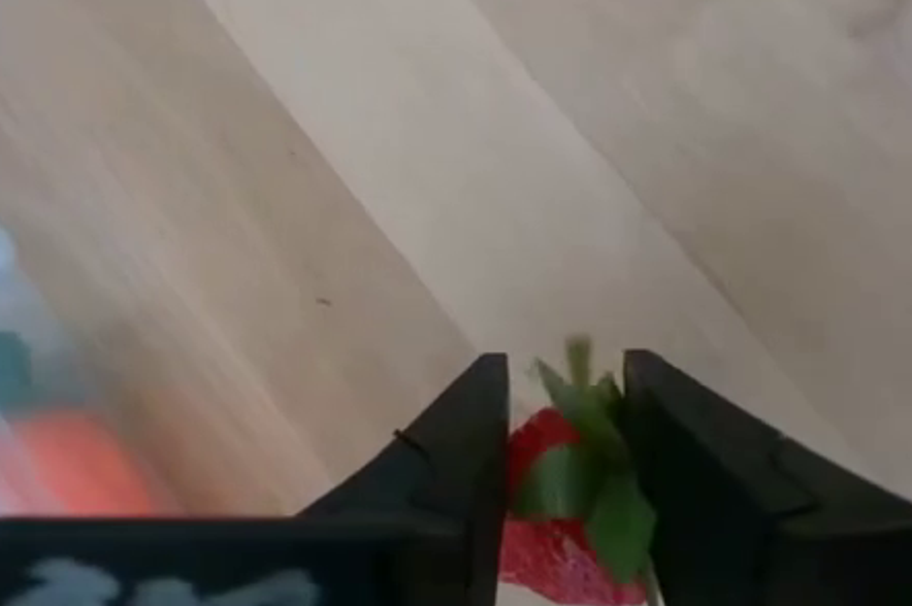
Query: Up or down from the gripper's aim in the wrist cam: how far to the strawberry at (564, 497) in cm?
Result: Down: 1.1 cm.
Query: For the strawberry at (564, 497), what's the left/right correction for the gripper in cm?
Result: Left: 0.1 cm.
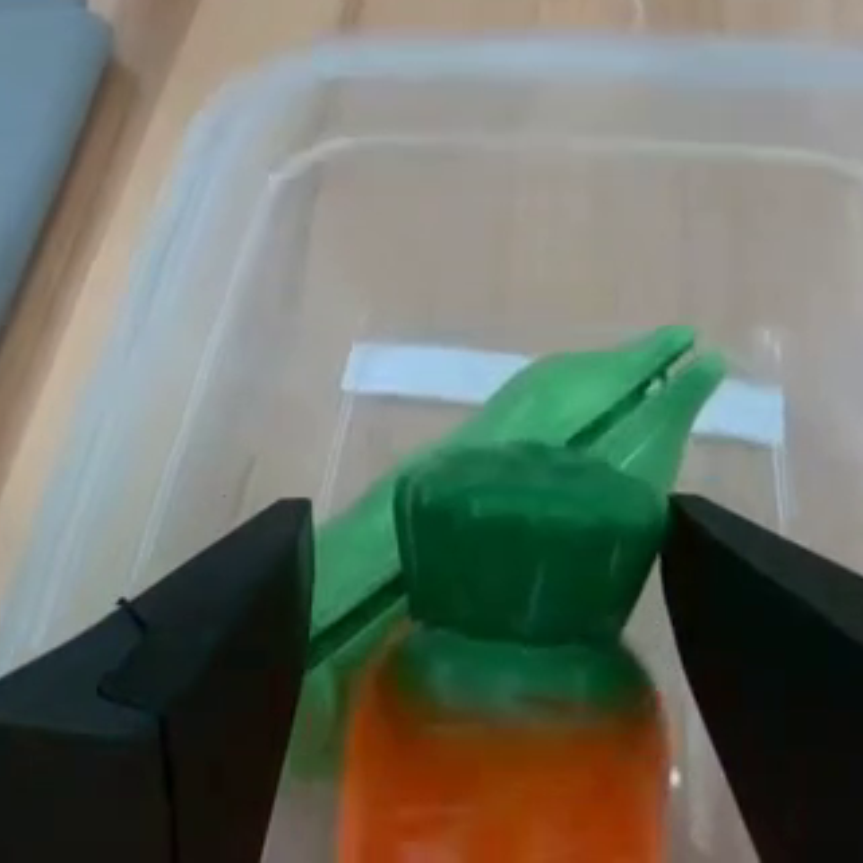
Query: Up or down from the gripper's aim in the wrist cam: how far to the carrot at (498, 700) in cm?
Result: Down: 1.1 cm.
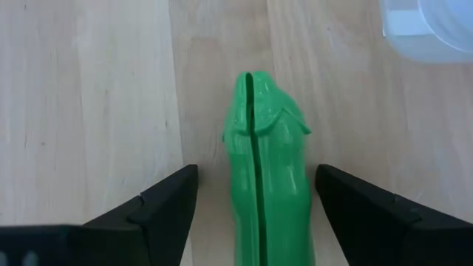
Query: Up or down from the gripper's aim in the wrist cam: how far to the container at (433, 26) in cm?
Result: Up: 6.4 cm.
